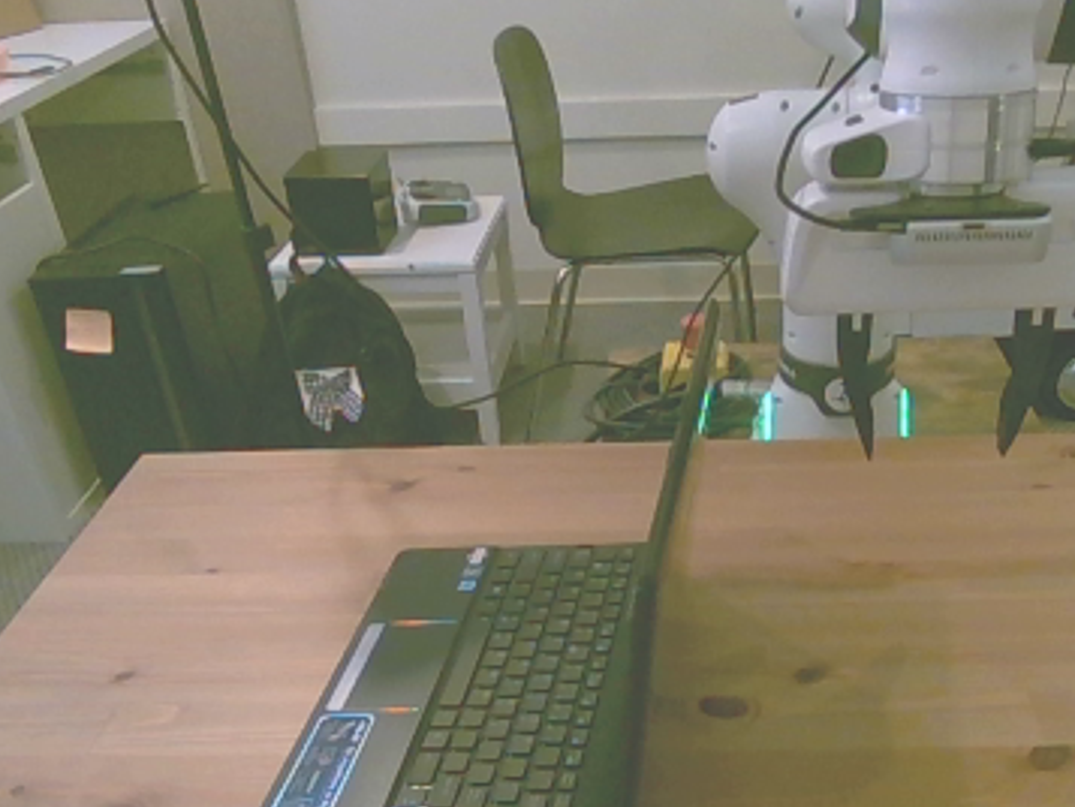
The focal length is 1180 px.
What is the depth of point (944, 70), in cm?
62.7
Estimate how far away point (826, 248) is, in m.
0.69
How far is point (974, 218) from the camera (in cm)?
68.4
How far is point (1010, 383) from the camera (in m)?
0.73
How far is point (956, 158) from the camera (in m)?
0.64
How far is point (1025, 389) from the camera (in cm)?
73.5
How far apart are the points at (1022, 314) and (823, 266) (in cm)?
12.6
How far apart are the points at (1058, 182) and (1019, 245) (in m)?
0.04
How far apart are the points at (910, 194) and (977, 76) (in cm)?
7.5
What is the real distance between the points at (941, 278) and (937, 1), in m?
0.15
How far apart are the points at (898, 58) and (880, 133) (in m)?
0.04
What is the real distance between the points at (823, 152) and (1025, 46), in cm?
11.7
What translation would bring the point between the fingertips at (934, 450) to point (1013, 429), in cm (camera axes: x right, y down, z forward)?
4.5, -1.2, -2.0
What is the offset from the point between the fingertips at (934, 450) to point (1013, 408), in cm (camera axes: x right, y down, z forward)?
4.3, -2.5, -2.6
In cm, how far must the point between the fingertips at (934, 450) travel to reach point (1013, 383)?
6.6
